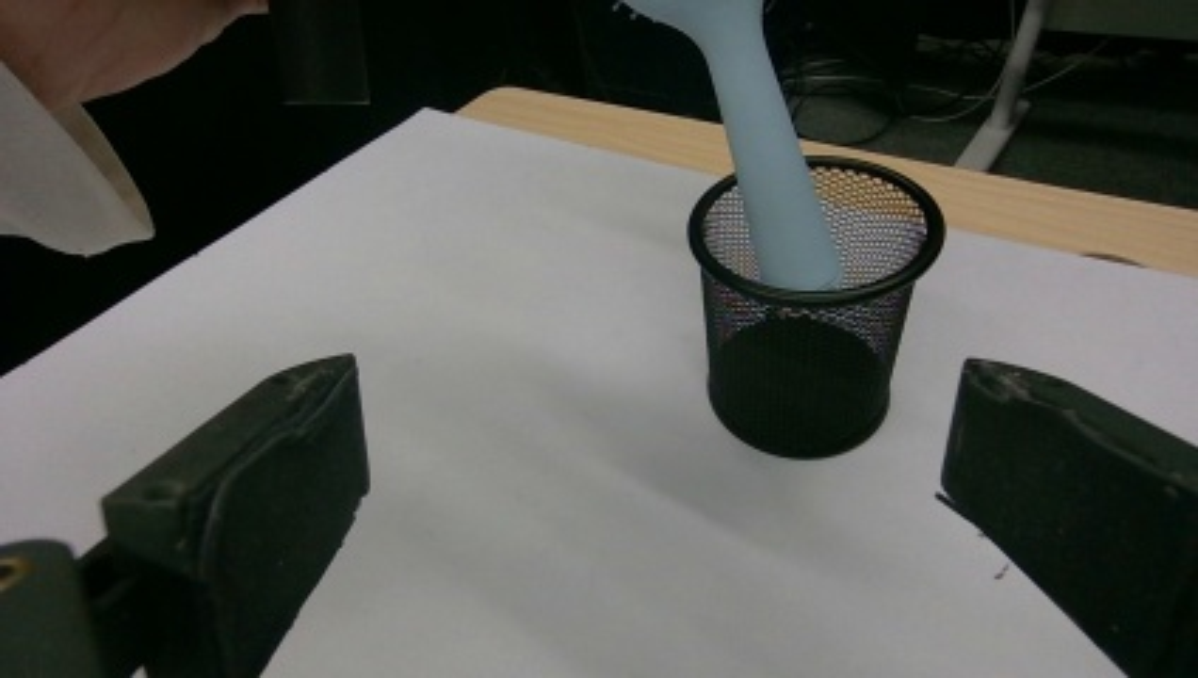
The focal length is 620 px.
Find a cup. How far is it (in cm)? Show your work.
Location: (801, 346)
Opposite edges: (704, 307), (908, 307)
Size in pixels = 908 - 704 = 204 px
Actual size ≈ 7.3 cm
Distance from the camera = focal length · actual size / size in pixels = 620 · 7.3 / 204 = 22.2 cm
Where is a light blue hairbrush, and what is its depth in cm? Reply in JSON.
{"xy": [801, 233], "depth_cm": 21.0}
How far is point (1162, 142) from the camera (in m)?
1.386
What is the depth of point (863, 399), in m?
0.252
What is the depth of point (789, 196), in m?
0.207
